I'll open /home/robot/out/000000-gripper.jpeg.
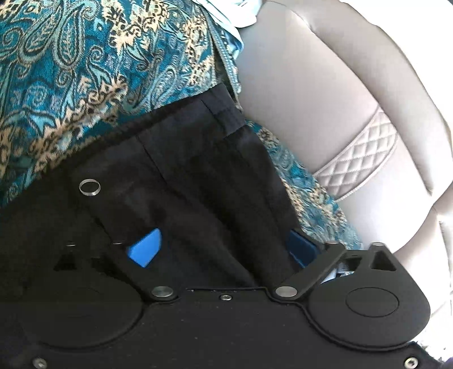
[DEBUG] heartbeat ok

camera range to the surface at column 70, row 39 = 11.0 cm
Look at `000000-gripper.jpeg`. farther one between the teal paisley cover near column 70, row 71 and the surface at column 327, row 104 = the surface at column 327, row 104
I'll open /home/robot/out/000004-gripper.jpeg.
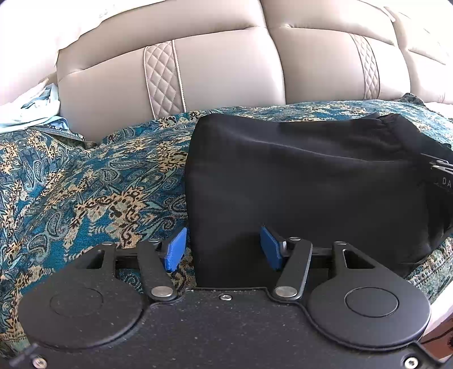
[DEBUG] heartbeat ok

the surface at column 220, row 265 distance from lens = 13.5 cm
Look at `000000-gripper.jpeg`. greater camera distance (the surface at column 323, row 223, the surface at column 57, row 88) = the surface at column 323, row 223
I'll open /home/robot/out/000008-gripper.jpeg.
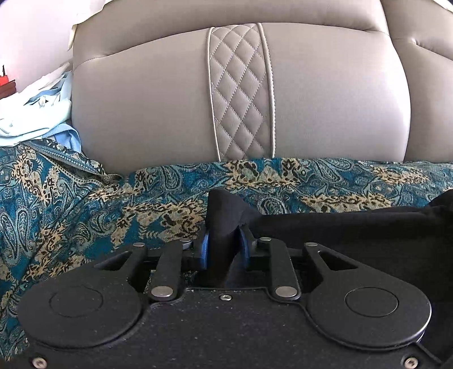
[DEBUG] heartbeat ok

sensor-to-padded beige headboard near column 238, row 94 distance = 28.0 cm
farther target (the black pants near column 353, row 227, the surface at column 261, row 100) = the surface at column 261, row 100
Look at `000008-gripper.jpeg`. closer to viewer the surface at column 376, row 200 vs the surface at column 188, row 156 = the surface at column 376, row 200
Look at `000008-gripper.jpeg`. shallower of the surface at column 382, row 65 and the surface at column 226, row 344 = the surface at column 226, row 344
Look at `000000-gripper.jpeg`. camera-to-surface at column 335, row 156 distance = 38.0 cm
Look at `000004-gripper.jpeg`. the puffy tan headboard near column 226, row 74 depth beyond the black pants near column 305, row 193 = 34.7 cm
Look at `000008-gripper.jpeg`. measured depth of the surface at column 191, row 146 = 31.6 cm
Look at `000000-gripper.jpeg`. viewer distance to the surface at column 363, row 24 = 28.7 cm
